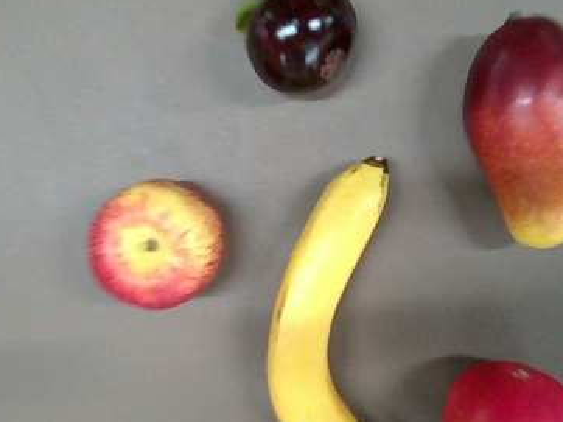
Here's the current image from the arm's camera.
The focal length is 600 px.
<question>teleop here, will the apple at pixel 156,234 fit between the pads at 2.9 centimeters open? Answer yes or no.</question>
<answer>No</answer>
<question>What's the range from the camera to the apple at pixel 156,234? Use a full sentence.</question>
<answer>The apple at pixel 156,234 sits 31.8 centimeters from the camera.</answer>
